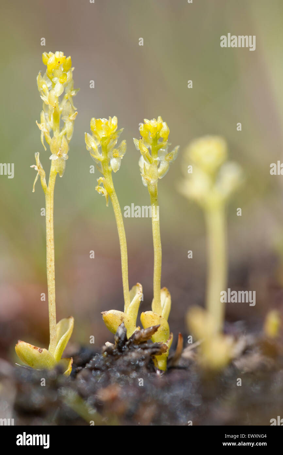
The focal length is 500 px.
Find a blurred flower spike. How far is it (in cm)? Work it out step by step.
Pixel: (212, 201)
Opposite edges: (207, 136), (223, 345)
Span in the image = √((223 − 207)² + (345 − 136)²) = 210 px
Physical span ≈ 4.9 cm
Distance from the camera = focal length × physical span ÷ span in the image = 500 × 4.9 ÷ 210 = 11.7 cm
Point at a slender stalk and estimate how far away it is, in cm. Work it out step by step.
Pixel: (51, 258)
Opposite edges: (51, 164), (52, 352)
Span in the image = √((52 − 51)² + (352 − 164)²) = 188 px
Physical span ≈ 3.4 cm
Distance from the camera = focal length × physical span ÷ span in the image = 500 × 3.4 ÷ 188 = 9.0 cm
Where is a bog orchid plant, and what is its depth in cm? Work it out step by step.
Pixel: (58, 147)
Opposite edges: (49, 367), (58, 51)
Span in the image = √((58 − 49)² + (367 − 51)²) = 316 px
Physical span ≈ 5.7 cm
Distance from the camera = focal length × physical span ÷ span in the image = 500 × 5.7 ÷ 316 = 9.0 cm
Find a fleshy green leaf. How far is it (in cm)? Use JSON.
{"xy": [63, 336], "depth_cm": 8.9}
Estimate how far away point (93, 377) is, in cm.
8.8
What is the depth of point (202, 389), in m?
0.087
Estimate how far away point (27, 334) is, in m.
0.127
